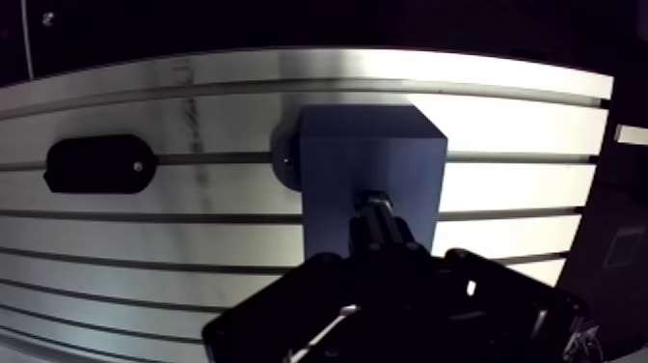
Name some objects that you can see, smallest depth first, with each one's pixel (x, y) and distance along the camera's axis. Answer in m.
1. black plastic part: [111, 164]; 0.244 m
2. black plastic part: [284, 138]; 0.244 m

